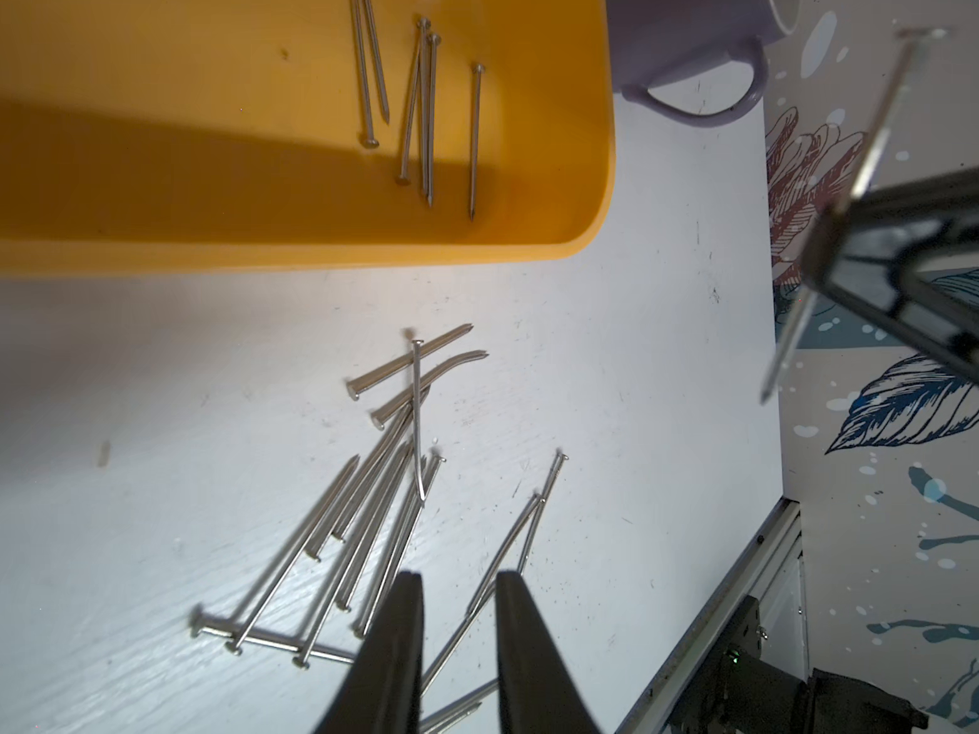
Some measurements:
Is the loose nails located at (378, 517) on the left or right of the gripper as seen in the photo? left
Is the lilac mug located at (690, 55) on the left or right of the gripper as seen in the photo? right
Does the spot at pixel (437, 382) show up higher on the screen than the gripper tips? yes
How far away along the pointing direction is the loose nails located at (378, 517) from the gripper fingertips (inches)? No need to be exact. 3
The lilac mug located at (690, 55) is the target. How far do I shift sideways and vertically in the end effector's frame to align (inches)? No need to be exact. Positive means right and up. 5, 5
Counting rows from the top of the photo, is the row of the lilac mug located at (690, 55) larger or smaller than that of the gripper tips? smaller
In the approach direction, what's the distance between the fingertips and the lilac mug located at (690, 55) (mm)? 238
